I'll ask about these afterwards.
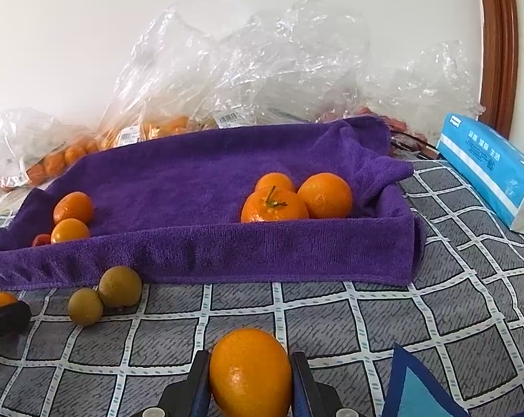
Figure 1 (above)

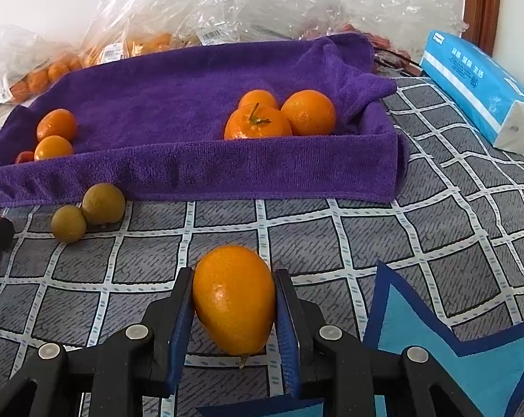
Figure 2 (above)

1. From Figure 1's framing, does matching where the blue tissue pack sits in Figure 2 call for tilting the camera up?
no
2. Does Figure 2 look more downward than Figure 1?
yes
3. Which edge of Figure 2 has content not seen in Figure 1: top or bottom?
bottom
